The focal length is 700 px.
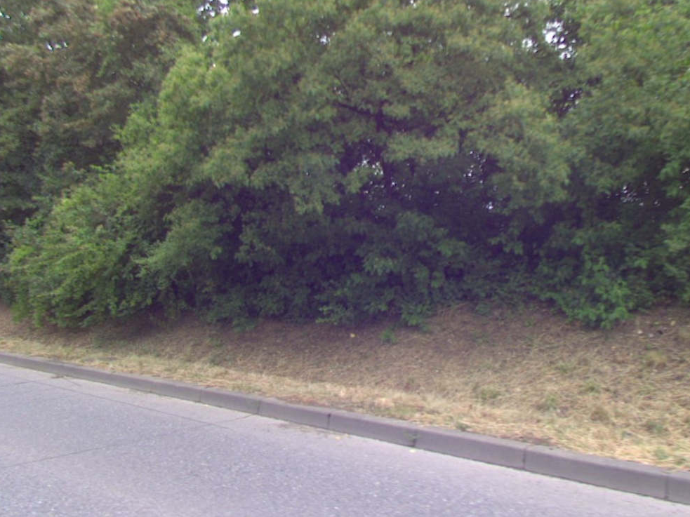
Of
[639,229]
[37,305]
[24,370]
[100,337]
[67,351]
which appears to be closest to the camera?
[639,229]

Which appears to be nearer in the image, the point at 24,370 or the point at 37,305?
the point at 24,370

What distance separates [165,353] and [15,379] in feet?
7.10

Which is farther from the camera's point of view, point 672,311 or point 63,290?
point 63,290

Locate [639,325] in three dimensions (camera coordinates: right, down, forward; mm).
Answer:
(3069, 684, 7154)

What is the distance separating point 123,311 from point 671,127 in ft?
33.5

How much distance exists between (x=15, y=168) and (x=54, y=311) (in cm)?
579

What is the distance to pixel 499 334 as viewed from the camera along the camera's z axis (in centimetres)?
802

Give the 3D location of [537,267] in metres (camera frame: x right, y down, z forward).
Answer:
(2.47, 0.12, 8.86)

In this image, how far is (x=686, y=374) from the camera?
6.24 meters

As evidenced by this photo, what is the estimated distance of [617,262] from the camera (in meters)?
7.67

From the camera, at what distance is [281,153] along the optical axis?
8.26 m

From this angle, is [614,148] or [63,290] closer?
[614,148]

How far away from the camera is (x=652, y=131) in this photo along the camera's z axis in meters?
7.02

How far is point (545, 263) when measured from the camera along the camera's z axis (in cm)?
885

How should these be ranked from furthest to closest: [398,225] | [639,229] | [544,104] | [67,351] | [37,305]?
[37,305] → [67,351] → [398,225] → [639,229] → [544,104]

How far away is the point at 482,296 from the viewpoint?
29.2ft

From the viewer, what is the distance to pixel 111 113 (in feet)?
42.0

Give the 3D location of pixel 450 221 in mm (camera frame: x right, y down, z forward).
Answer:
(1404, -474, 9180)

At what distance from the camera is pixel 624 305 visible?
7.45m

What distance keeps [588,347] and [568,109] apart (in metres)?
2.43

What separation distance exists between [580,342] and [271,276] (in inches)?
202

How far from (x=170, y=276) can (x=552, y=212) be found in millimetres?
6078
